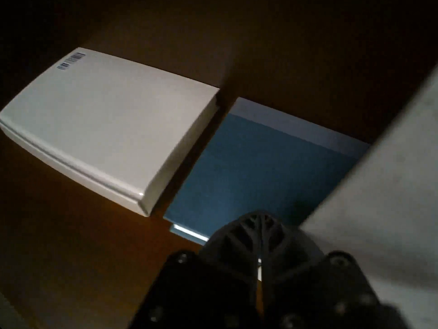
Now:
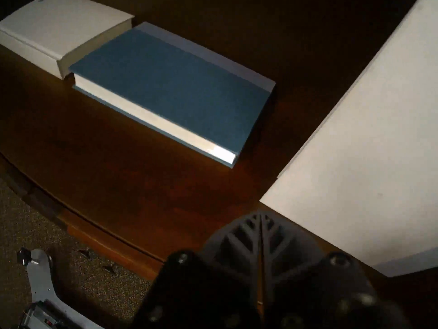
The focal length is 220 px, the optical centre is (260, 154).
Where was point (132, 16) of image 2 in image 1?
[217, 89]
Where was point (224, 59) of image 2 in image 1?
[362, 147]
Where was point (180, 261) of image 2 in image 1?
on the gripper
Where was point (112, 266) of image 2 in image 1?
hidden
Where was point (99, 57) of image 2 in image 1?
[207, 183]
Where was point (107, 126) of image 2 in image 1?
hidden
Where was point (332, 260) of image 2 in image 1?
on the gripper
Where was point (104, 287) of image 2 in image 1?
out of view
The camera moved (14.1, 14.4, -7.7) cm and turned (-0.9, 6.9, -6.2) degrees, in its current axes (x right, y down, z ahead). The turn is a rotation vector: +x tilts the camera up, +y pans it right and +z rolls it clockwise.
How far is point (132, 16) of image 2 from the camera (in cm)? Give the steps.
Match in image 1: (217, 89)
Lens distortion: too large to triangulate
Depth: about 32.7 cm
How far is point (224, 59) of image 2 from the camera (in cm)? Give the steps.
Match in image 1: (362, 147)
Lens distortion: small
Corrected for the turn = (362, 147) rotated by (0.9, -6.9, 6.2) degrees = (332, 153)
Parallax in x = 332 - 224 = 108 px
Pixels from centre = 332 - 260 = 72 px
Depth = (focal length * move right - pixels from centre * move ahead) / parallax = (220 * 14.1 - 72 * (-7.7)) / 108 = (3102 - (-554.4)) / 108 = 3656.4 / 108 = 33.9 cm
